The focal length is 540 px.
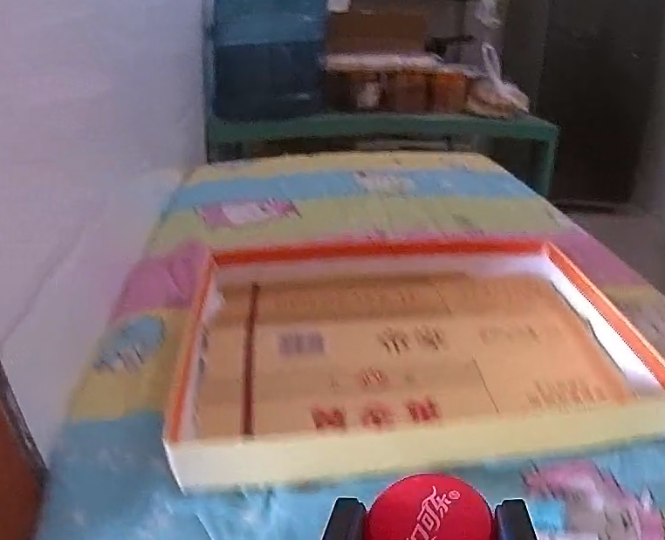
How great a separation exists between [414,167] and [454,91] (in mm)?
531

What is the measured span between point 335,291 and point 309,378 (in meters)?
0.12

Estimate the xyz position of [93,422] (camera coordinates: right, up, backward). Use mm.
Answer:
(-154, -87, -307)

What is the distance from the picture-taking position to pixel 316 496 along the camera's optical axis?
25.2 cm

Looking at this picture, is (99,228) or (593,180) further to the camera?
(593,180)

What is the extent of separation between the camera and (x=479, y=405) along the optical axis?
1.019 feet

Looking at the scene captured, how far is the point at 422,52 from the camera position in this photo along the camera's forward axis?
125.1 centimetres

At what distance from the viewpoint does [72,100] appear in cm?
36.4

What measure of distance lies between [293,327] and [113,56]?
320 mm

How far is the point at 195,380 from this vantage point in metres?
0.33

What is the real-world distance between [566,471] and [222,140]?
1.05 m

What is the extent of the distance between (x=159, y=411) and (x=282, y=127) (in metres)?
0.93

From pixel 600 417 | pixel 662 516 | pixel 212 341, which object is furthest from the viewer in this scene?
pixel 212 341

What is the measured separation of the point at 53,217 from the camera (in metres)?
0.33

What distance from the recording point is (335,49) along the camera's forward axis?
1.23 m

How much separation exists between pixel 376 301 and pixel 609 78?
7.011 ft

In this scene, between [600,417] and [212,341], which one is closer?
[600,417]

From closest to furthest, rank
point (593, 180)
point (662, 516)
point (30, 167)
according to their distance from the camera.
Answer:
point (662, 516), point (30, 167), point (593, 180)

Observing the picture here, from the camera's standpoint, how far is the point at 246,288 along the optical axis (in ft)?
1.48

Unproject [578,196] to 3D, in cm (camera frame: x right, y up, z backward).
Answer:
(108.7, 36.6, -225.1)

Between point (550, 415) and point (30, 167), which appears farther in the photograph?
point (30, 167)

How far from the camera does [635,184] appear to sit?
2326 mm

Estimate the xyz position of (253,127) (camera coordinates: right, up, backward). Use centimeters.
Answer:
(-17.9, 31.4, -115.1)
